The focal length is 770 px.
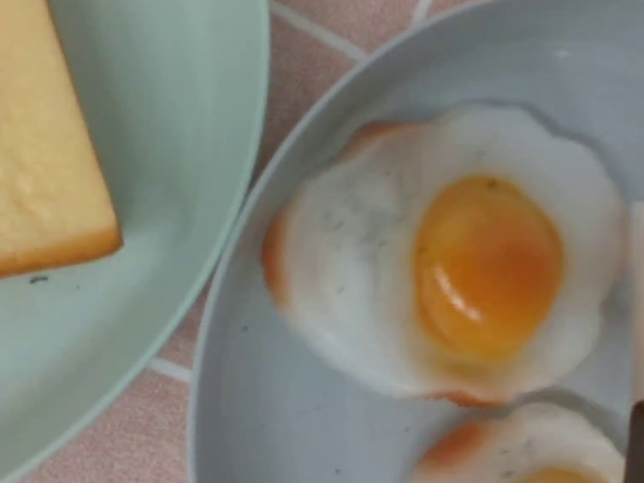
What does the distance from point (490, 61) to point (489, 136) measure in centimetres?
1.7

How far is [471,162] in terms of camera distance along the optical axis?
17.6cm

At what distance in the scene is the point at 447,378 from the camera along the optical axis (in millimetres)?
171

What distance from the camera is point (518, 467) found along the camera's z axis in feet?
0.569

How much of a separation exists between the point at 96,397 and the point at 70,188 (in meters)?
0.038

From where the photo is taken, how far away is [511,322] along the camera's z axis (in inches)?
6.66

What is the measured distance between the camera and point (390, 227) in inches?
6.65

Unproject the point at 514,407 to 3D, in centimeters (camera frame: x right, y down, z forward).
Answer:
(4.5, 3.9, 17.9)

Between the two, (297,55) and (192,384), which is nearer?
(192,384)

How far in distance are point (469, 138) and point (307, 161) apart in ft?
0.133

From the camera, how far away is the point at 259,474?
0.162 meters

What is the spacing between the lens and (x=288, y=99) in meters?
0.173

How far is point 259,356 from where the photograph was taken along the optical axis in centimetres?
16.4

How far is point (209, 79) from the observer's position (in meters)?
0.162

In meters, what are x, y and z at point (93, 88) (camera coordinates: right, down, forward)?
(-0.045, -0.030, 0.160)

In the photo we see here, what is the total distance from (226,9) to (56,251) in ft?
0.195

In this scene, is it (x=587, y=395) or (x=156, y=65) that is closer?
(x=156, y=65)

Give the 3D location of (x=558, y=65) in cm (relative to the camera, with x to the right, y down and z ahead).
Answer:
(5.7, -4.3, 18.5)

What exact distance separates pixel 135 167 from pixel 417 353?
0.232ft

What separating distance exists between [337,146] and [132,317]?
54 mm
